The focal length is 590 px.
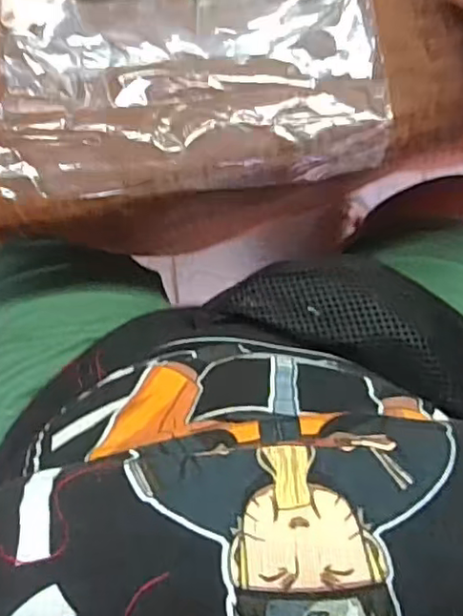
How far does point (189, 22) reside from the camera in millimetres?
327

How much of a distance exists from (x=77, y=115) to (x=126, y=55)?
4.6 cm

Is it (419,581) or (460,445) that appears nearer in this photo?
(419,581)

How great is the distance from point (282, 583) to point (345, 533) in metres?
0.03

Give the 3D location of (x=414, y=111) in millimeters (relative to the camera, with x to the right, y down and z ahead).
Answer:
(101, -114, 344)

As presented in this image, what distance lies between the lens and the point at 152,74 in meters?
0.33

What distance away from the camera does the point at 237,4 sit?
32.9 cm

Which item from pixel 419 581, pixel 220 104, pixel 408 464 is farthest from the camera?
pixel 220 104

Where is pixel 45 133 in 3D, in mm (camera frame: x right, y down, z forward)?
(-109, -102, 322)

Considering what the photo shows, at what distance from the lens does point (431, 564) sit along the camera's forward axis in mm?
201

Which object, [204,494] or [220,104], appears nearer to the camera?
[204,494]

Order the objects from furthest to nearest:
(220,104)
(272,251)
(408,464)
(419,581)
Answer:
(272,251), (220,104), (408,464), (419,581)

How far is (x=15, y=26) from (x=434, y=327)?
0.32 m

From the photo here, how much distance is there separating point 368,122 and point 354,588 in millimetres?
238

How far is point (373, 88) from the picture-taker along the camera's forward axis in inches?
13.37

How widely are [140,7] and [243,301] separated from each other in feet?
0.63

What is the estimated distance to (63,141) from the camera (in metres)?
0.32

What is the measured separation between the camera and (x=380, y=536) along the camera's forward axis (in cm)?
20.6

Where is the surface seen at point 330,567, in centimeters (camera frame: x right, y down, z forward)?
(2.8, 7.7, 20.2)

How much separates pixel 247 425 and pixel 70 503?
8.3 centimetres

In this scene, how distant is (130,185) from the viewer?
1.094 ft

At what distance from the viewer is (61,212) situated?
33.5 cm
